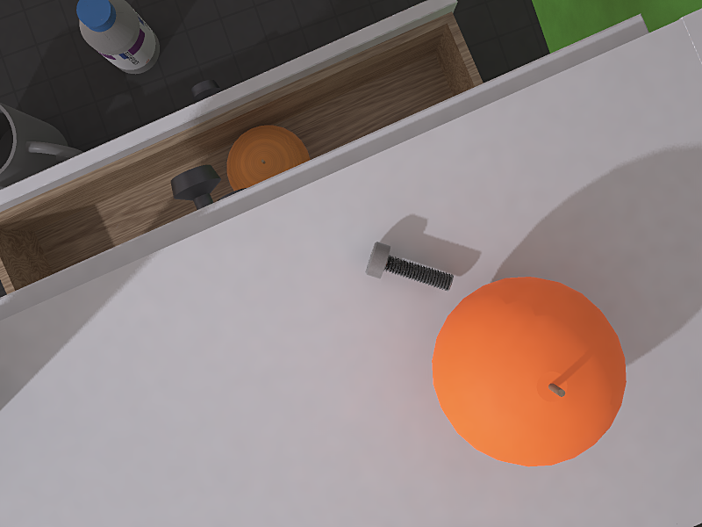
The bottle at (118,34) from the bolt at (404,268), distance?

~44.3 cm

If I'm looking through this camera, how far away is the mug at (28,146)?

~58.4 cm

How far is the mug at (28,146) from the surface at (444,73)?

~40.0 cm

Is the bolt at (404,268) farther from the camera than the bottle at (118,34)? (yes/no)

no

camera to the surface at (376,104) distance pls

~66.1 cm

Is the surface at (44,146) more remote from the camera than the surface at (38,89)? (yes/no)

no

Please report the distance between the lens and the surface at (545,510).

~29.2 cm

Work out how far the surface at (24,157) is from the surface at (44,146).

~2.2 cm

